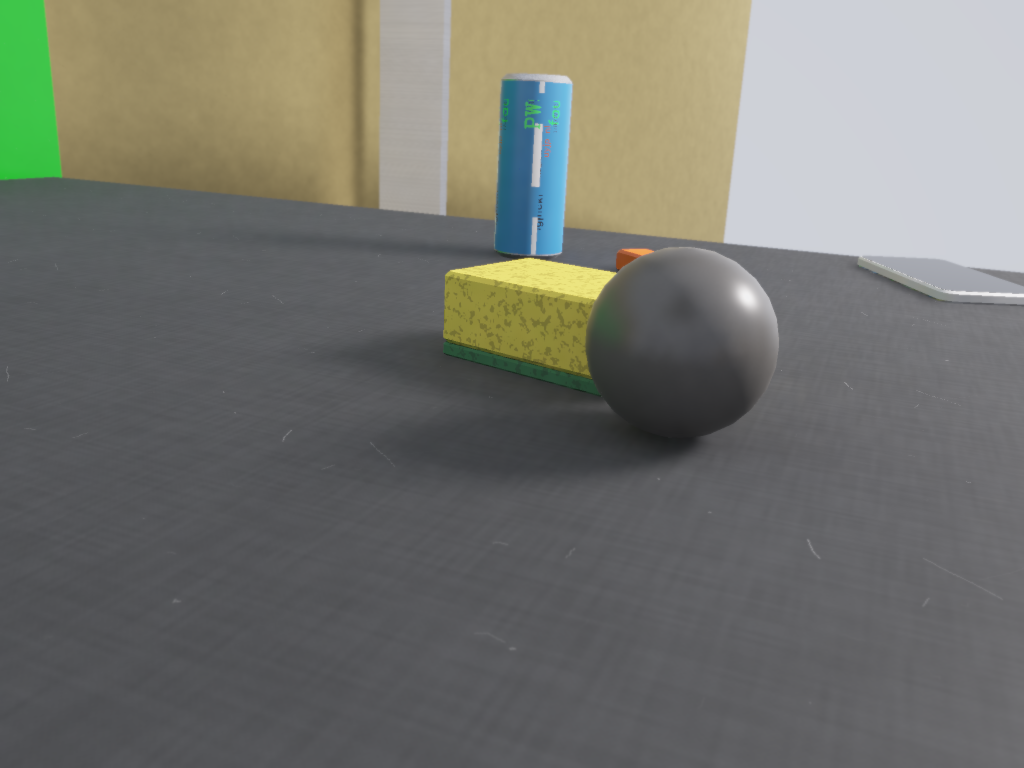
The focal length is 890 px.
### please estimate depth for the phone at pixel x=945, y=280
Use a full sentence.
Relative to the camera, the phone at pixel x=945, y=280 sits at a depth of 24.6 in.

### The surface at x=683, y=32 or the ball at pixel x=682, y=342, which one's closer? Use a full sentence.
Weighing the ball at pixel x=682, y=342 against the surface at x=683, y=32 for camera distance, the nearer is the ball at pixel x=682, y=342.

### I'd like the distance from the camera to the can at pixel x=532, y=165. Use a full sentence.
As far as I can tell, the can at pixel x=532, y=165 is 25.6 in from the camera.

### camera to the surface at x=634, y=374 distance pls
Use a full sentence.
The scene depth at the surface at x=634, y=374 is 11.3 in.

